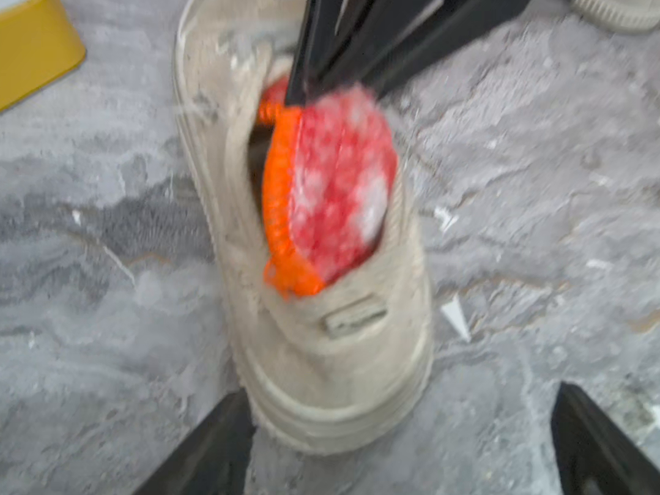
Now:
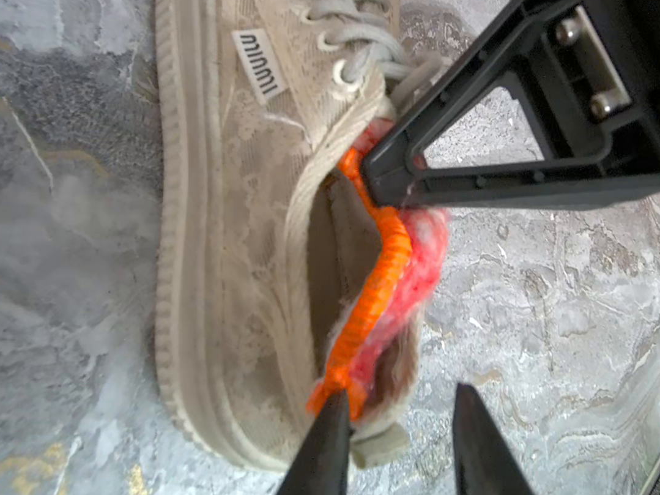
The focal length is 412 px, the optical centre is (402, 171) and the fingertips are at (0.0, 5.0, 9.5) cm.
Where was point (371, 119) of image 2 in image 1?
[272, 74]
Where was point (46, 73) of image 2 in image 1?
[119, 215]
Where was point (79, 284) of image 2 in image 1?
[164, 344]
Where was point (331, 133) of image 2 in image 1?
[240, 101]
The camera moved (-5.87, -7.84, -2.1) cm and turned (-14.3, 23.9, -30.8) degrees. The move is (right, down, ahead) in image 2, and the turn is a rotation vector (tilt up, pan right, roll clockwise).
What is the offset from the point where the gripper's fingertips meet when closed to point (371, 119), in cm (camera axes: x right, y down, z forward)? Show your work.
In image 1: (272, 74)
Lens distortion: small
Corrected for the turn = (272, 74) rotated by (14.3, -23.9, 30.8) degrees = (152, -214)
Shift in y = -214 - 119 = -333 px
Pixels from centre = -214 - 171 = -385 px
Depth = (focal length · move down - pixels from centre · move ahead) / shift = (412 · (-7.84) - (-385) · (-2.1)) / (-333) = (-3230.08 - 808.5) / (-333) = -4038.58 / (-333) = 12.1 cm
Right of the camera = (x - centre x) · depth / focal length = (371 - 402) · 12.1 / 412 = -0.9 cm
Down from the camera = (y - centre y) · depth / focal length = (119 - 171) · 12.1 / 412 = -1.5 cm
Offset = (right, down, depth) - fingertips = (-0.9, -1.5, 12.1) - (0.0, 5.0, 9.5) = (-0.9, -6.5, 2.6) cm
If I closed now, would that point be between the fingertips? no
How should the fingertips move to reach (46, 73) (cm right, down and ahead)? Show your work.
In image 1: (119, 215)
Lens distortion: small
Corrected for the turn = (119, 215) rotated by (14.3, -23.9, 30.8) degrees = (-229, -211)
Shift in y = -211 - 73 = -284 px
Pixels from centre = -211 - 171 = -382 px
Depth = (focal length · move down - pixels from centre · move ahead) / shift = (412 · (-7.84) - (-382) · (-2.1)) / (-284) = (-3230.08 - 802.2) / (-284) = -4032.28 / (-284) = 14.2 cm
Right of the camera ≈ -12.3 cm
Down from the camera ≈ -3.2 cm
Offset = (right, down, depth) - fingertips = (-12.3, -3.2, 14.2) - (0.0, 5.0, 9.5) = (-12.3, -8.2, 4.7) cm
If I closed now, would that point be between the fingertips? no
